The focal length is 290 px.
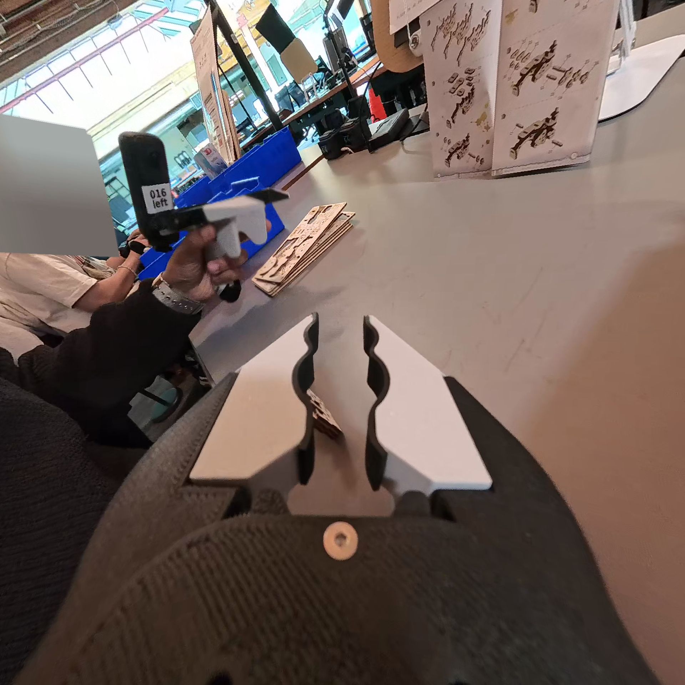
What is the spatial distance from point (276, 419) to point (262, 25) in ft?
10.378

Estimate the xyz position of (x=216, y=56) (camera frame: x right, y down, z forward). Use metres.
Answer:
(-0.436, -0.986, 0.993)

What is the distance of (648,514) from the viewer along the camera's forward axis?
0.115m

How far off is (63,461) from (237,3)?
245.92 inches

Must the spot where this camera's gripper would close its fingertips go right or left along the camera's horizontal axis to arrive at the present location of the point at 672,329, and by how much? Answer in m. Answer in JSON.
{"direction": "right", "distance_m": 0.173}

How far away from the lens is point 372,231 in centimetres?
39.8

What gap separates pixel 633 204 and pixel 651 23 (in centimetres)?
40.7

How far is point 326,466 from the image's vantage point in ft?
0.654

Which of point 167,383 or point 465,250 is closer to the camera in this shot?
point 465,250

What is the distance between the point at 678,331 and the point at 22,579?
388mm

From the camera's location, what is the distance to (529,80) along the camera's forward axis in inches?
10.59

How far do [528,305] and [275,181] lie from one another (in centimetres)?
99.5

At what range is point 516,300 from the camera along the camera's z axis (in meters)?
0.210

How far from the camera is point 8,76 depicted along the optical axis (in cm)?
386.0

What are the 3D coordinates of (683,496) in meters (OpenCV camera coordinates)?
(0.134, 0.061, 0.113)

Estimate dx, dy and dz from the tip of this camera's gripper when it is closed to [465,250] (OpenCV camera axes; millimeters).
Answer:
(117, -74, 122)

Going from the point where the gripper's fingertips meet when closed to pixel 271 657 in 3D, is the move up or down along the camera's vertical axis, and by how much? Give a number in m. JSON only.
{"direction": "down", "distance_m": 0.056}

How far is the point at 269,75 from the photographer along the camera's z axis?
14.905ft

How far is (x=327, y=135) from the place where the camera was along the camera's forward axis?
2.467 ft

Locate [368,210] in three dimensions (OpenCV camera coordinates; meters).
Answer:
(0.040, -0.207, 0.450)

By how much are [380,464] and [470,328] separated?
17.0 cm

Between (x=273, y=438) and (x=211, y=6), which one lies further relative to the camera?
(x=211, y=6)

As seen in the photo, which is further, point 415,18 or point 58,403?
point 58,403

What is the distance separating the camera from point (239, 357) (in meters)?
0.355

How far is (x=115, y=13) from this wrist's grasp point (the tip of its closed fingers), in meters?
7.181

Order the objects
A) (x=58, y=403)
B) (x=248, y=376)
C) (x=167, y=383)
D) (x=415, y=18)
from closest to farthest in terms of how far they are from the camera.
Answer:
(x=248, y=376), (x=415, y=18), (x=58, y=403), (x=167, y=383)

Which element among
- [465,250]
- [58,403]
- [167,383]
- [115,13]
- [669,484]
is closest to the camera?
[669,484]
